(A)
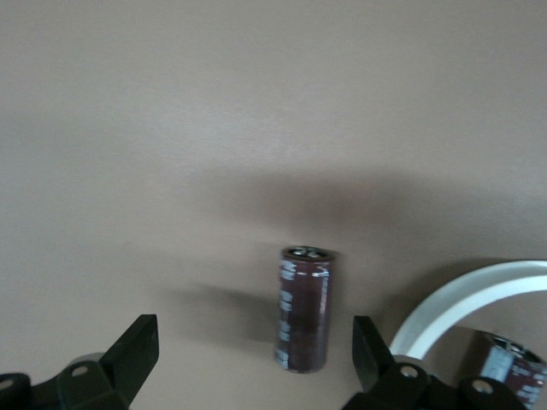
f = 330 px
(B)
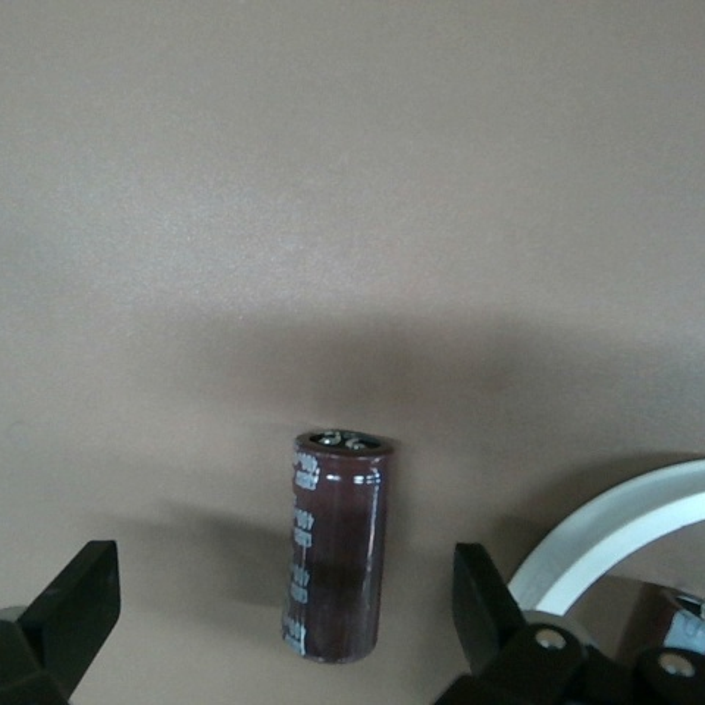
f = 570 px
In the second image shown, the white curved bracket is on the right.
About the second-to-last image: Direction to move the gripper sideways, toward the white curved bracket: right.
